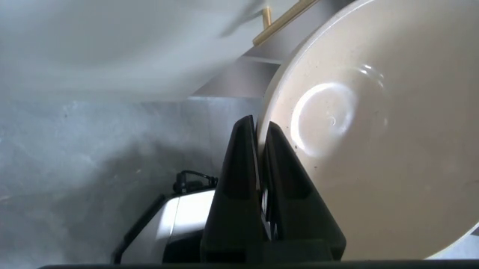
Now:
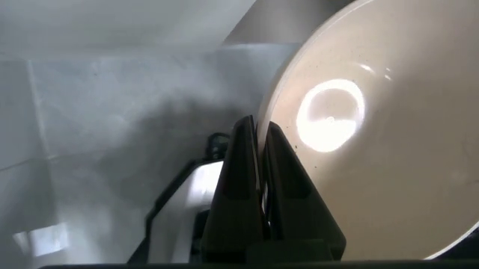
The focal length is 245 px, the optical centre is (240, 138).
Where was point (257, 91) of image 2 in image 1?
[215, 136]
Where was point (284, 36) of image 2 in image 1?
[239, 92]
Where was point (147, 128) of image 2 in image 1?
[113, 168]
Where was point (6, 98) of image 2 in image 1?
out of view
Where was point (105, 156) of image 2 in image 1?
[66, 196]
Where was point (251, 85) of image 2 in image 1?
[211, 130]
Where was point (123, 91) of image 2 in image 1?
[92, 132]
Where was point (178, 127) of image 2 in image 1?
[143, 167]
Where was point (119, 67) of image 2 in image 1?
[90, 111]
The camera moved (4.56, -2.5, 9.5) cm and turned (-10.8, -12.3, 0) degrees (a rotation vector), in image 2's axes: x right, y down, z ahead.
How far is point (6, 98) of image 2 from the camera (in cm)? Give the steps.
Same point in image 1: out of view, so can't triangulate
Depth ~ 47.6 cm
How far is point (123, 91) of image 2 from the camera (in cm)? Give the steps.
Same point in image 1: (92, 132)
Lens distortion: small
With the camera's turn undone = (92, 132) rotated by (10.8, 12.3, 0) degrees = (154, 88)
Parallax in x = 154 - 123 = 31 px
Pixels from centre = 154 - 240 = -86 px
Depth = (focal length * move right - pixels from centre * move ahead) / parallax = (245 * 4.56 - (-86) * 9.5) / 31 = (1117.2 - (-817)) / 31 = 1934.2 / 31 = 62.4 cm
